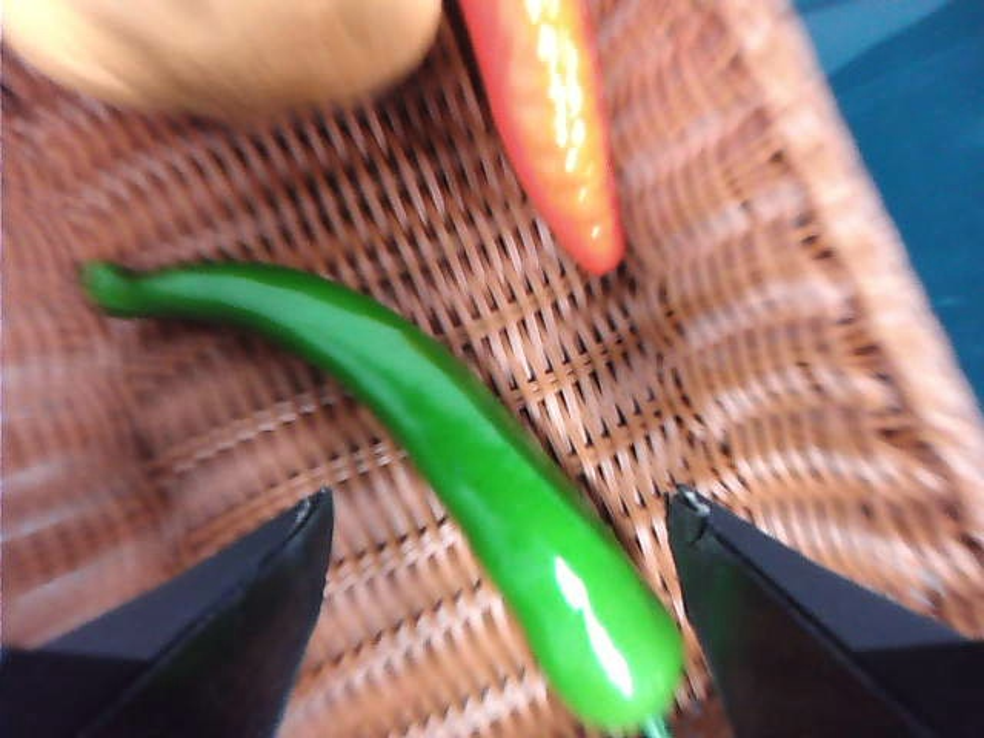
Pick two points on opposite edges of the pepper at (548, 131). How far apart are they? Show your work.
Real size ≈ 2.5 cm
Endpoints: (504, 144), (603, 115)
Apparent size = √((603 − 504)² + (144 − 115)²) = 103 px
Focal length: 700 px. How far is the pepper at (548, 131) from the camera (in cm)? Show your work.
Depth = focal length × real size ÷ apparent size = 700 × 2.5 ÷ 103 = 17.0 cm
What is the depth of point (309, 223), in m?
0.185
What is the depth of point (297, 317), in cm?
15.9
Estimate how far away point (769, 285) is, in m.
0.165
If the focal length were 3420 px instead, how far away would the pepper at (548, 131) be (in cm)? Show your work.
Depth = focal length × real size ÷ apparent size = 3420 × 2.5 ÷ 103 = 83.0 cm
